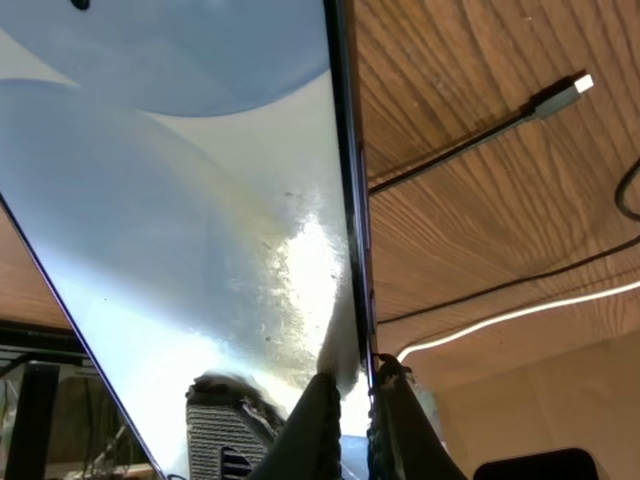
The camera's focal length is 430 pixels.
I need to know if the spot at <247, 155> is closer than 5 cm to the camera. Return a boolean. false
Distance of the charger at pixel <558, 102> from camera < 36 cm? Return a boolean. true
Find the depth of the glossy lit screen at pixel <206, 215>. about 7.8 cm
